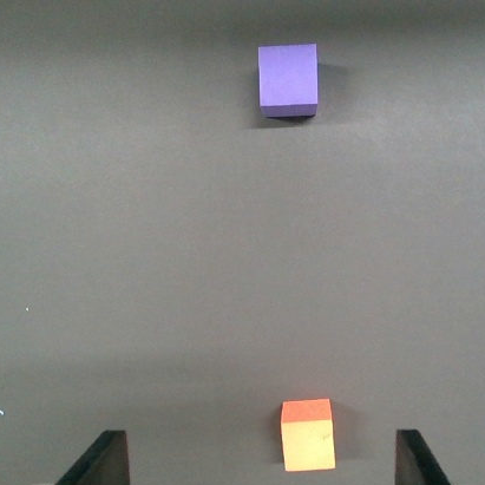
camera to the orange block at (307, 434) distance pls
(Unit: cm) It's 53.6 centimetres away.
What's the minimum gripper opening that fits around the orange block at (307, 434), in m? I'd say 0.061 metres.
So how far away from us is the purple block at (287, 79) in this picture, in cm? The purple block at (287, 79) sits about 47.7 centimetres away.
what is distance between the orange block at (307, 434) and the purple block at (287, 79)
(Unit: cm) Straight line: 39.7 centimetres.
